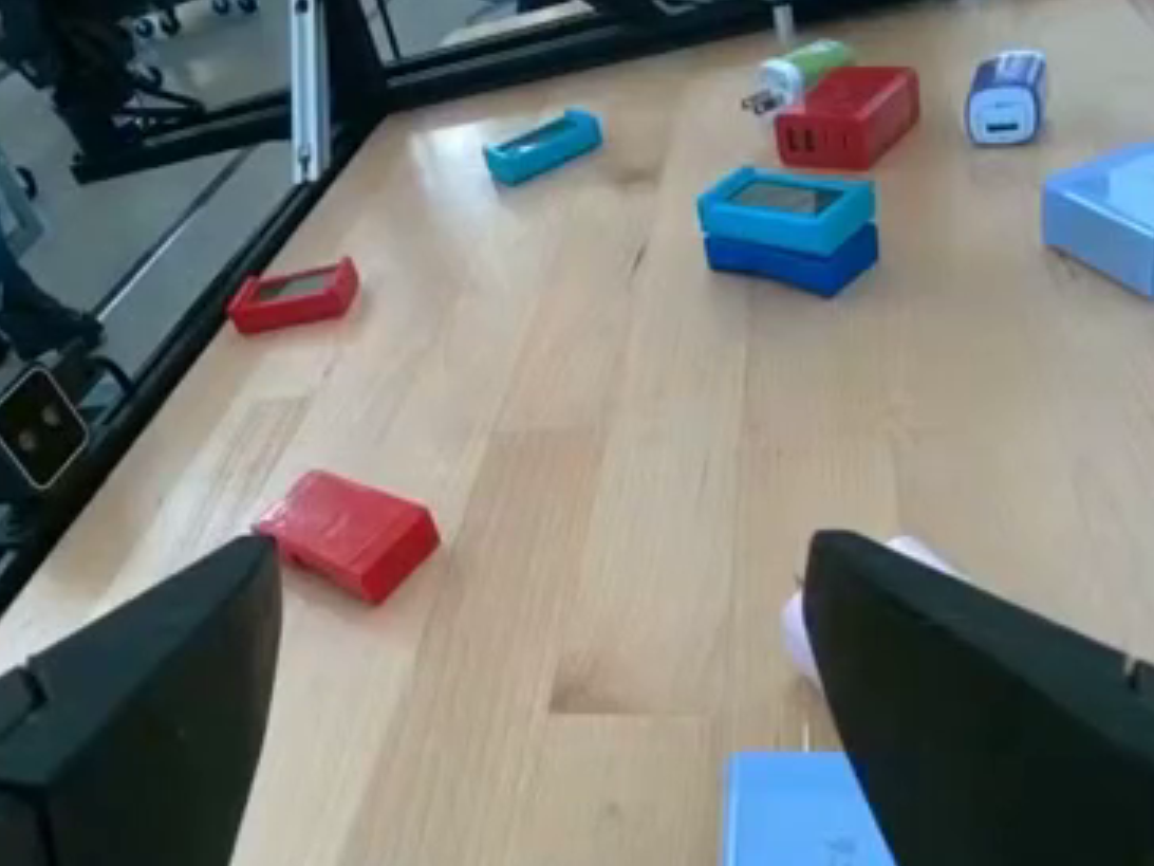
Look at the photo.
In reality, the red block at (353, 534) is 0.03 m wide.
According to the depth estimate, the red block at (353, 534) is 0.34 m from the camera.
